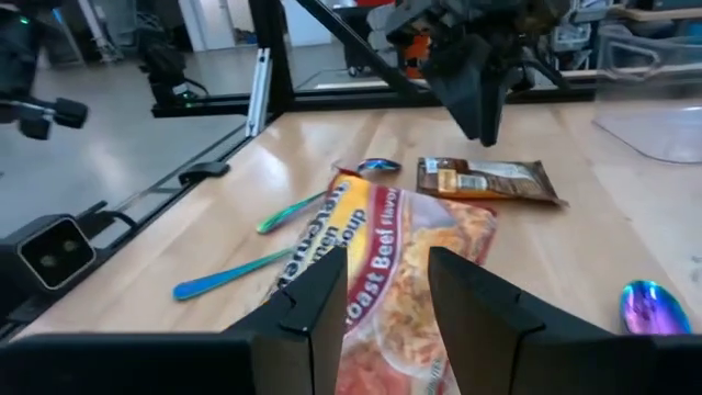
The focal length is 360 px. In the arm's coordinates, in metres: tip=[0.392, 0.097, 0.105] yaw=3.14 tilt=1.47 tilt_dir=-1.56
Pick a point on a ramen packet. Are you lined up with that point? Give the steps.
Ramen packet: at (400, 258)
Spot straight below the gripper: below the image
Error right in the image ≈ 0.009 m
Error up in the image ≈ 0.061 m
Image right, in the arm's axes = (cos(yaw), sin(yaw)) = (cos(3.14), sin(3.14)) = (-1.000, 0.002)
Image up, in the arm's axes = (-sin(yaw), cos(yaw)) = (-0.002, -1.000)
Move = error right × image right + error up × image up = 0.009 × (-1.000, 0.002) + 0.061 × (-0.002, -1.000) = (-0.009, -0.061) m
Target = tip + move = (0.392, 0.097) + (-0.009, -0.061) = (0.383, 0.036) m
Distance to move = √((-0.009)² + (-0.061)²) = 0.062 m
Lined up (within 0.02 m)? 0.062 ≥ 0.02, so no
